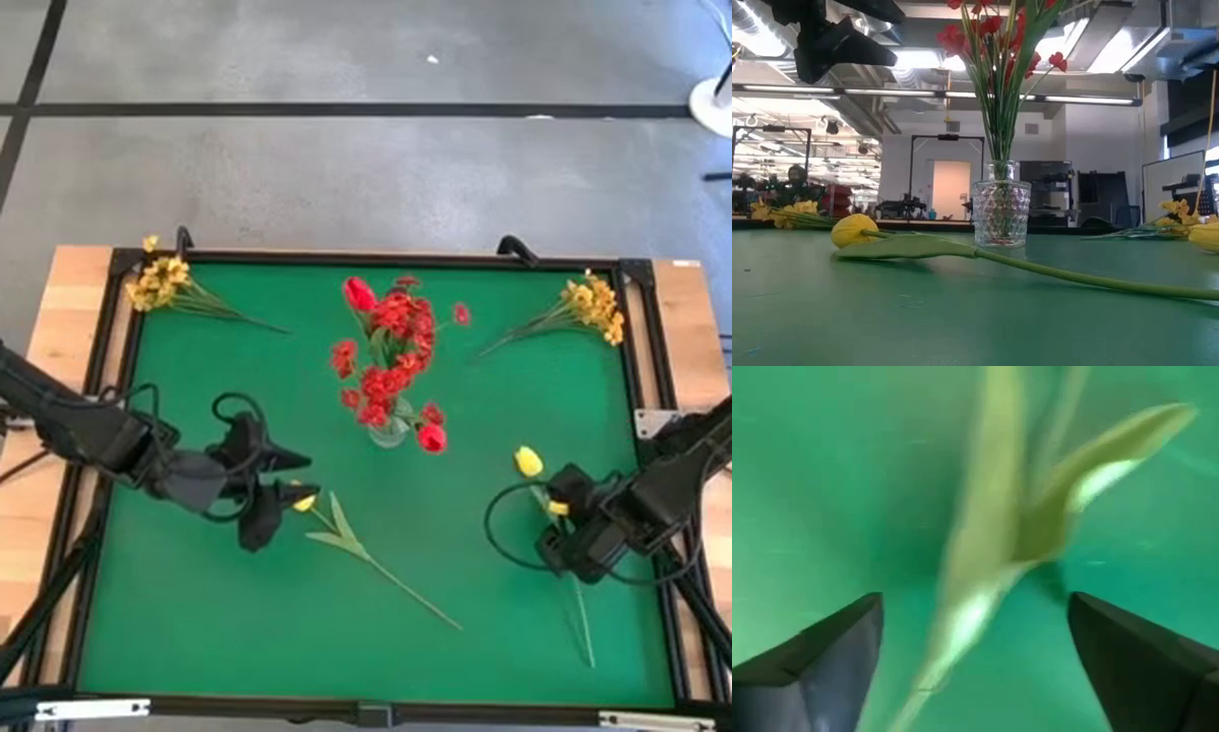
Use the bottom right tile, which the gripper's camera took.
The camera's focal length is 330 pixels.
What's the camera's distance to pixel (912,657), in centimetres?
Looking through the camera, pixel (912,657) is about 13.2 centimetres away.
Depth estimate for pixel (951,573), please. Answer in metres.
Pixel (951,573) lies at roughly 0.109 metres from the camera.
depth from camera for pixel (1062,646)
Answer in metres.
Relative to the camera, pixel (1062,646) sits at a depth of 0.125 metres.
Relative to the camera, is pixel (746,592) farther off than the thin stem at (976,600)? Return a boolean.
True
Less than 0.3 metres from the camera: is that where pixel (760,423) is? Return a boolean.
True
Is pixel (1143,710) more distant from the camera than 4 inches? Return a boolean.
False
